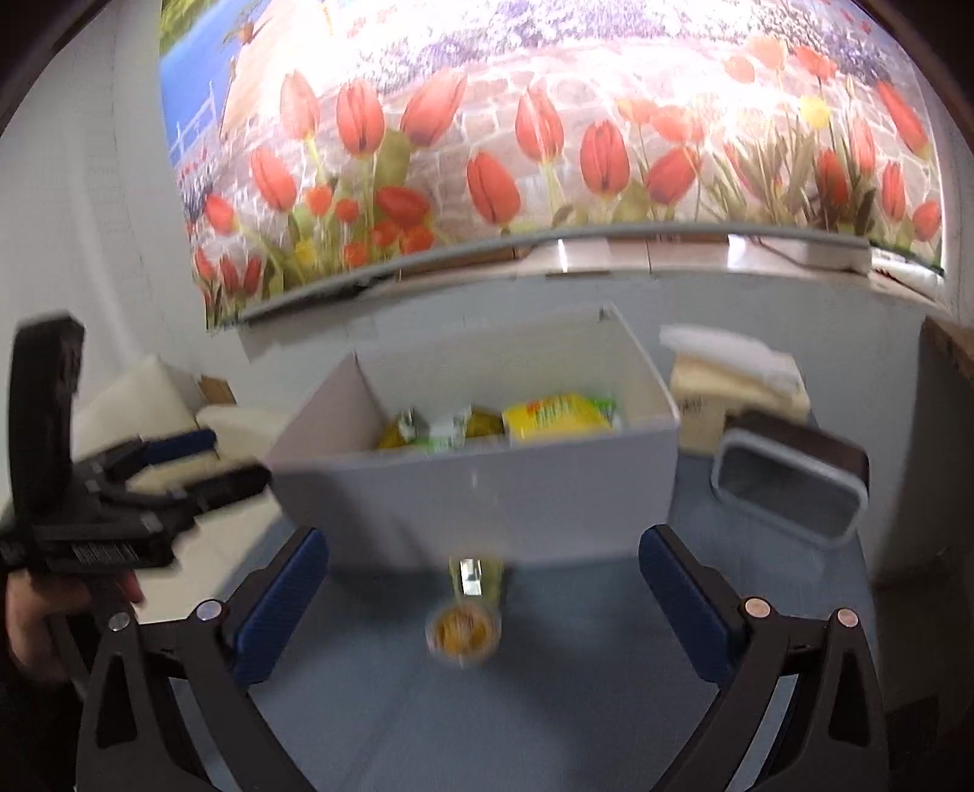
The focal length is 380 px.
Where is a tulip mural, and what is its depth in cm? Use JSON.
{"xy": [353, 141], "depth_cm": 39.8}
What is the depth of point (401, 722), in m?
0.179
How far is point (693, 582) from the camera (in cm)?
7.2
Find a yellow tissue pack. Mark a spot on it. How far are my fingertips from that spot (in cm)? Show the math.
Where the fingertips would meet: pixel (483, 524), depth: about 12.9 cm
Yellow tissue pack: pixel (566, 413), depth: about 35.4 cm
Ahead = object depth - fingertip depth = 35.4 - 12.9 = 22.5 cm
Right of the fingertips: about 8.1 cm
Down from the fingertips: about -4.3 cm
Total distance = sqrt(ahead^2 + right^2 + down^2) = sqrt(22.5^2 + 8.1^2 + (-4.3)^2) = 24.3 cm
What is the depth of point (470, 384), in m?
0.407
